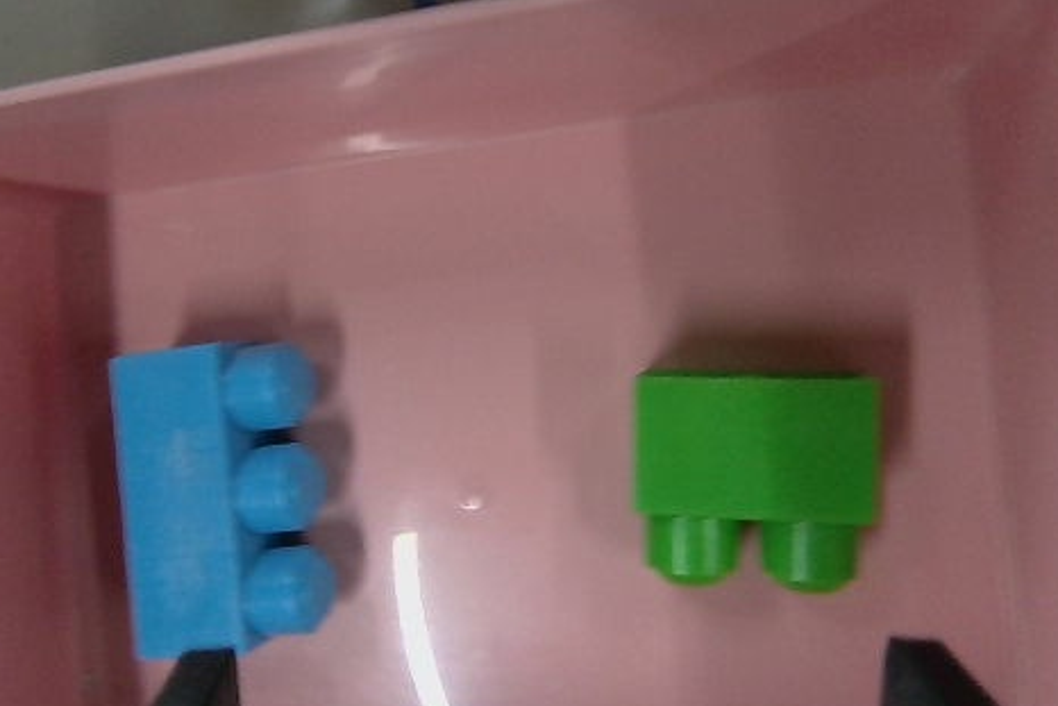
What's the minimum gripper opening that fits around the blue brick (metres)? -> 0.062 m.
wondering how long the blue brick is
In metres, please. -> 0.091 m.
